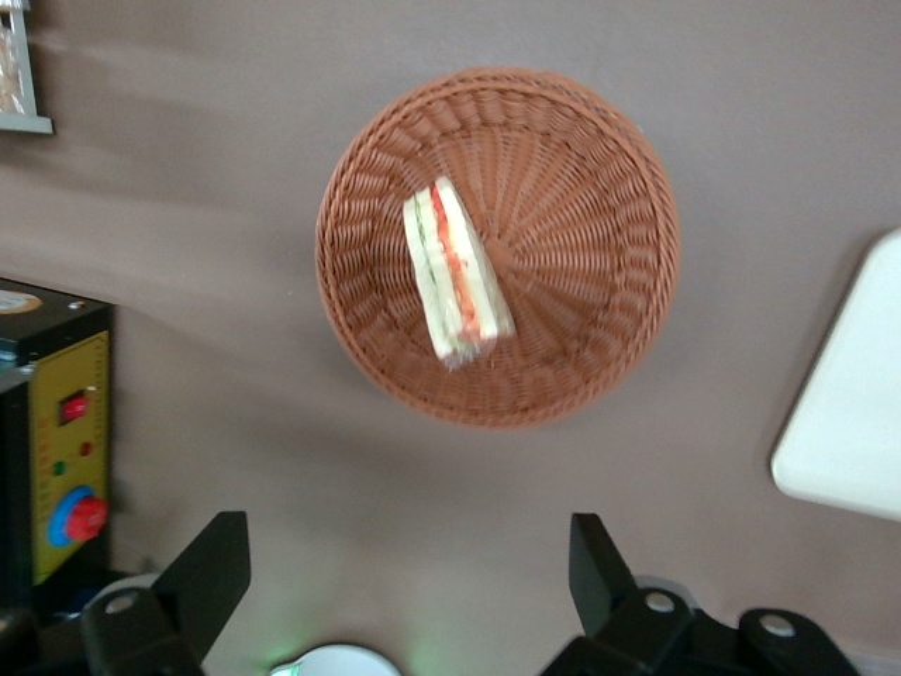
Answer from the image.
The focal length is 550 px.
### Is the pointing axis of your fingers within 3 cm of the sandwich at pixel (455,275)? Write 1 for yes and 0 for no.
0

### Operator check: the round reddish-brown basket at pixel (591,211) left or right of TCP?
Right

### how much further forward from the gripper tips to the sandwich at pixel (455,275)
25.4 cm

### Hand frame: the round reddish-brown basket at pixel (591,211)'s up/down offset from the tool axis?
Up by 11.4 cm

